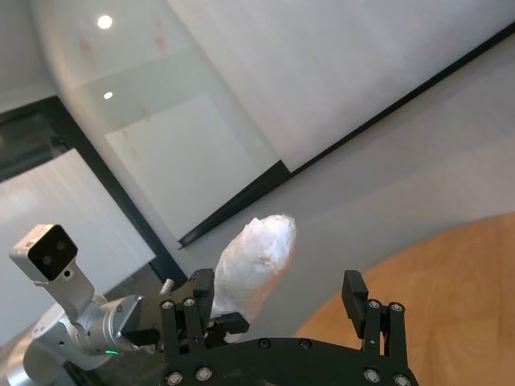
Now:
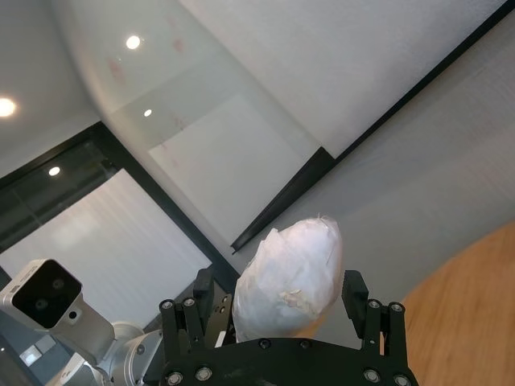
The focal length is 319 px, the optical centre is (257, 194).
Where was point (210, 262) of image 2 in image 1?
[154, 255]
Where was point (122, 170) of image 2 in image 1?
[74, 150]
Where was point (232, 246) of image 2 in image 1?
[179, 241]
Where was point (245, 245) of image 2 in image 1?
[193, 242]
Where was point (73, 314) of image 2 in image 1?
[67, 272]
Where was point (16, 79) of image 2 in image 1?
out of view
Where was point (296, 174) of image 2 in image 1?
[254, 180]
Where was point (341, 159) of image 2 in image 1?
[296, 174]
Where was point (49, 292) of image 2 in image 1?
[53, 251]
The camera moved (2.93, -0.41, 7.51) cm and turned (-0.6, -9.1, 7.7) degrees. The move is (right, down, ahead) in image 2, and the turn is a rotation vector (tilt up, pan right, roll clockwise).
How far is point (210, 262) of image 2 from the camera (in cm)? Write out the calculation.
Match in image 1: (154, 255)
Lens distortion: small
Corrected for the turn = (154, 255) rotated by (0.6, 9.1, -7.7) degrees = (216, 259)
Shift in x = 216 − 210 = 6 px, too small to triangulate
Estimated depth ≈ 225.1 cm
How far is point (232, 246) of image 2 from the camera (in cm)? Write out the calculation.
Match in image 1: (179, 241)
Lens distortion: small
Corrected for the turn = (179, 241) rotated by (0.6, 9.1, -7.7) degrees = (238, 243)
Shift in x = 238 − 232 = 6 px, too small to triangulate
Estimated depth ≈ 191.1 cm
